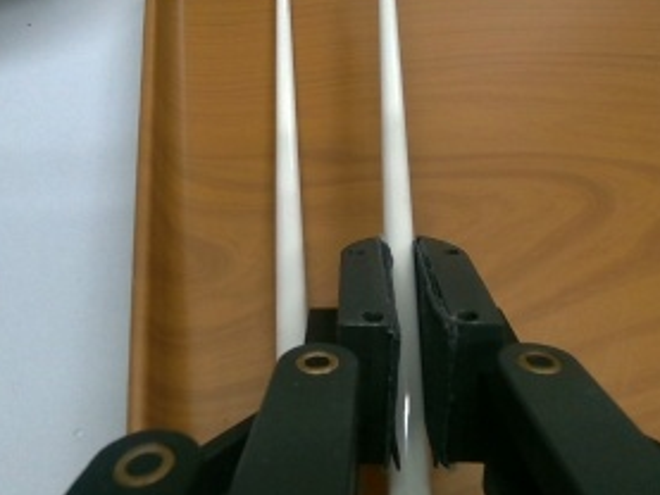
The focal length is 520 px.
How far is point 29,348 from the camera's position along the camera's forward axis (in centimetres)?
10.6

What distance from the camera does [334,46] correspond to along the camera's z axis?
0.165 m

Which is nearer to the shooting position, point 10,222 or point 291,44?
point 10,222

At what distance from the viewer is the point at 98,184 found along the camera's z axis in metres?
0.130

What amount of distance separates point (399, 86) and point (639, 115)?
82 millimetres

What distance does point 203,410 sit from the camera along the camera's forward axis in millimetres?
101

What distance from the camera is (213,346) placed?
0.108 m

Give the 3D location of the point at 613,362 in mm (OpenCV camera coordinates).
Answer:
(65, 27, 116)

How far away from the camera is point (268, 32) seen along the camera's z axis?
166mm

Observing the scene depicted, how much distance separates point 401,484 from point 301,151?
9.0cm

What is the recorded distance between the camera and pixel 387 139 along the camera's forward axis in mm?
139

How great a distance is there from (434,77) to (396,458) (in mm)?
122

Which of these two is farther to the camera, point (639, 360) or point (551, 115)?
point (551, 115)

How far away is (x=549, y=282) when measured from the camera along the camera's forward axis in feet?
0.412

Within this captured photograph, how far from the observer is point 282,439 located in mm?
57

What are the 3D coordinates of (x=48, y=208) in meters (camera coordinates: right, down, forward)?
(-0.067, -0.009, 0.124)

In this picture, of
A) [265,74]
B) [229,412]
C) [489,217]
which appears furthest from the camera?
[265,74]

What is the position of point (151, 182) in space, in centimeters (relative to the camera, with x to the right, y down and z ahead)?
(-4.0, -1.5, 11.6)

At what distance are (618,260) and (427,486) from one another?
3.41 inches

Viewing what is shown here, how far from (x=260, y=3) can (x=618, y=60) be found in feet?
0.412

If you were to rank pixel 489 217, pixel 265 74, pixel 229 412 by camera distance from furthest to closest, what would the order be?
1. pixel 265 74
2. pixel 489 217
3. pixel 229 412

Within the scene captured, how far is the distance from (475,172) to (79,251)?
0.102m

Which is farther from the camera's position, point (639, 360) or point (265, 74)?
point (265, 74)
